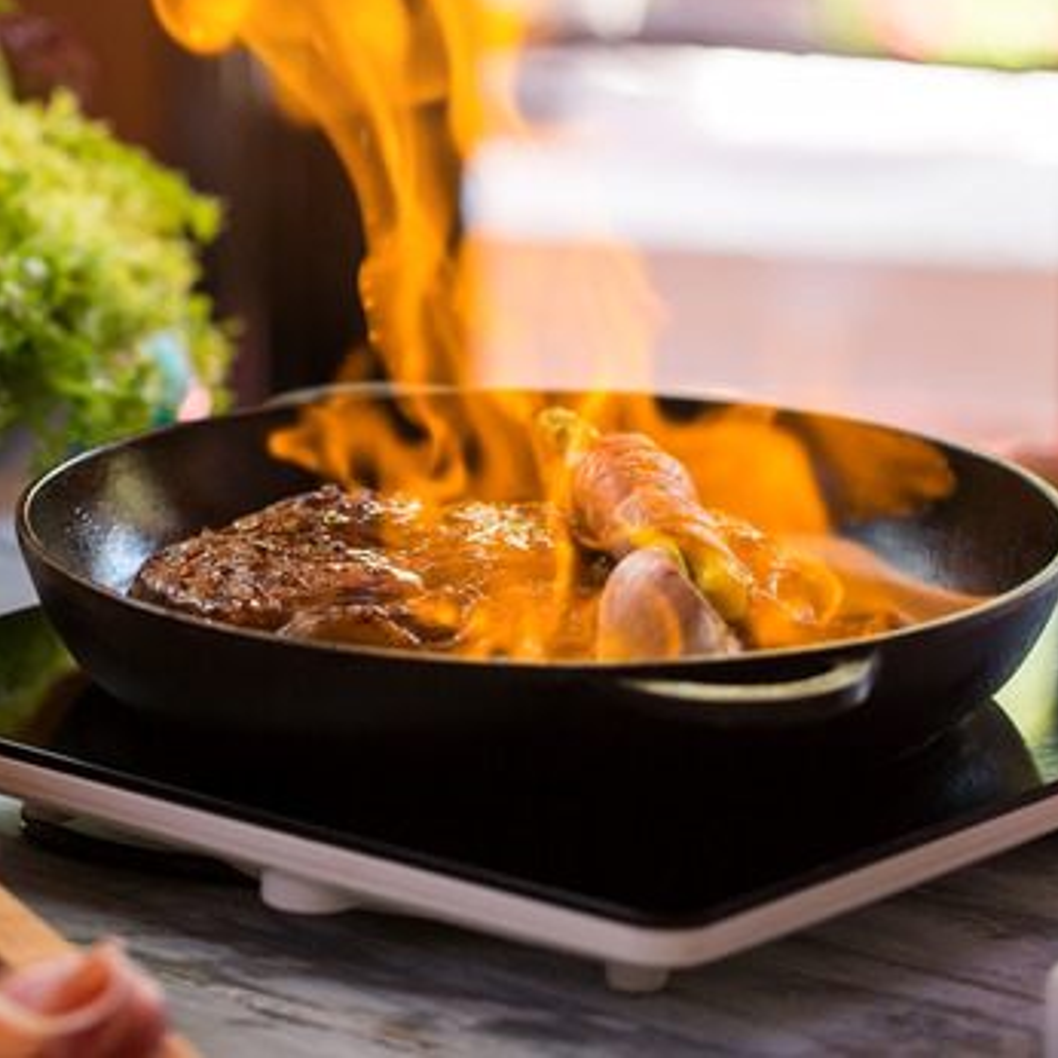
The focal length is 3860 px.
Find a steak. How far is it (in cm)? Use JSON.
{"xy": [374, 573], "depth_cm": 114.1}
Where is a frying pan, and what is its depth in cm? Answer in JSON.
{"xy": [542, 698], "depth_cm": 99.8}
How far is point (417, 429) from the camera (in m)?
1.310
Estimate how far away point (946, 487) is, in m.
1.220
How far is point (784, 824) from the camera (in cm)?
102.7
